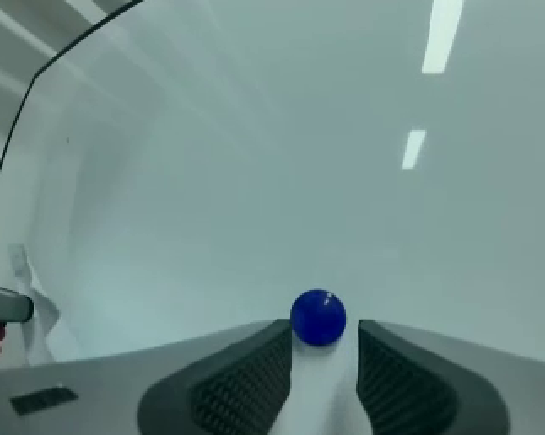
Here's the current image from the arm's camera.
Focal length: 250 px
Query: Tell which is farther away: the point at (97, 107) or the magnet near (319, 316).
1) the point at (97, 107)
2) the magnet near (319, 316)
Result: 1
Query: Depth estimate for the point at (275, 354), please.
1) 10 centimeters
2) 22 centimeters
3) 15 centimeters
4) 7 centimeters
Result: 1
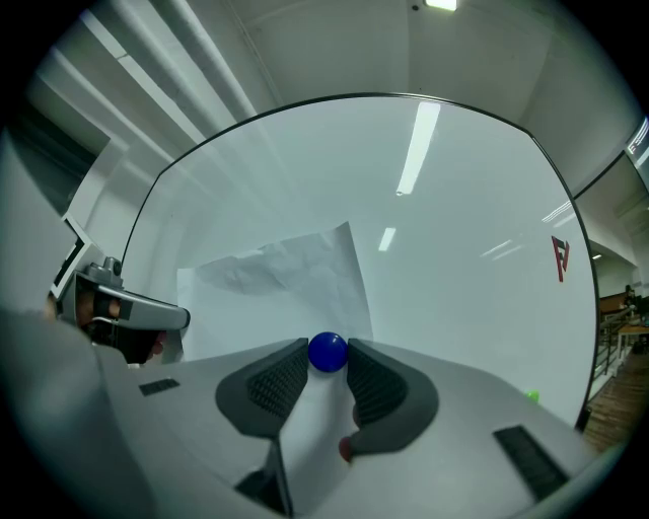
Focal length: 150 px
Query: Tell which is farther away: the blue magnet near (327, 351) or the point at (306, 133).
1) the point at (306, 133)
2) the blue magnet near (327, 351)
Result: 1
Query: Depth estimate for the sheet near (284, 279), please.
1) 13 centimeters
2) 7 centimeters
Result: 1
